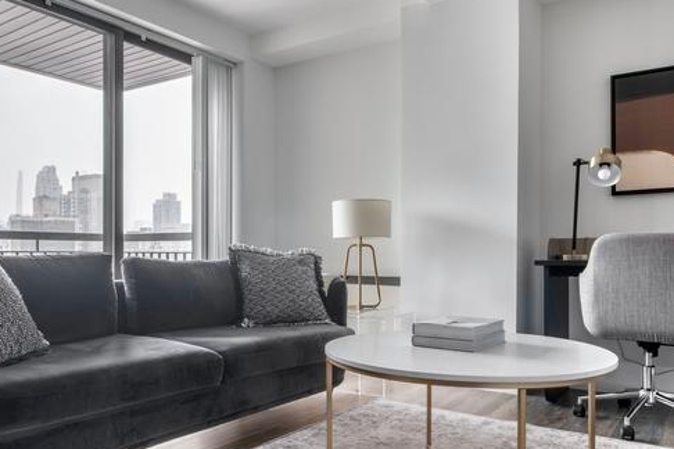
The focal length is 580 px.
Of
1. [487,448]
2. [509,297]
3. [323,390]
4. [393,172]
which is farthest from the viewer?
[393,172]

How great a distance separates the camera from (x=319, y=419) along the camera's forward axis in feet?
8.70

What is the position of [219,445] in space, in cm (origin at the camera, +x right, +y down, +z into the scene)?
(-48, 90, 230)

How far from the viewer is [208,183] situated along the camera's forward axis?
457 cm

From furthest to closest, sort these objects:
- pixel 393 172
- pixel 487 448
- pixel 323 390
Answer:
pixel 393 172 > pixel 323 390 > pixel 487 448

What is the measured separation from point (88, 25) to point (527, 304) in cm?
331

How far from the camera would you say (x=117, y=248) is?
12.8 feet

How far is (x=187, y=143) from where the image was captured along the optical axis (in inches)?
180

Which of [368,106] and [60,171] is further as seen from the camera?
[368,106]

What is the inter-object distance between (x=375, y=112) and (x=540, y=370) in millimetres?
3299

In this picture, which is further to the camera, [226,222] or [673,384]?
[226,222]

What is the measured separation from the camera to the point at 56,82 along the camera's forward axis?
3.79 m

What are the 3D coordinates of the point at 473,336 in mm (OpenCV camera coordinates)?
(420, 345, 1757)

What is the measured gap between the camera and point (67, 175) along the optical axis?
3741 mm

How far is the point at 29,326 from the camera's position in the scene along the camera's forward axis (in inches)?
78.9

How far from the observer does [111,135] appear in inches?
155

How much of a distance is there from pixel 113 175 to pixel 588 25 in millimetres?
3193

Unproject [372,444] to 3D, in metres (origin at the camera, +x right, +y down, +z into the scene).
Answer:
(0.14, 0.89, 2.28)

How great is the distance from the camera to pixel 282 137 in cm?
507

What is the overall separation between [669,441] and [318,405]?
5.22ft

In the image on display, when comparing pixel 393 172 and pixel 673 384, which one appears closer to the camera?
pixel 673 384

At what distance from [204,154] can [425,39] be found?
1894 millimetres

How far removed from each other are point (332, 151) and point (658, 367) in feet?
9.12
